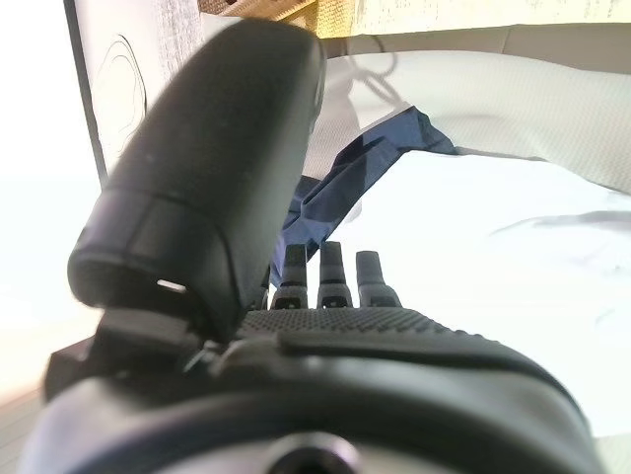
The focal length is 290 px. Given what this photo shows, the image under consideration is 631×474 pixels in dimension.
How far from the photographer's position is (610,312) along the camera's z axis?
21.8cm

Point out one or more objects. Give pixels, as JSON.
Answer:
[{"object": "navy cloth", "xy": [345, 178]}]
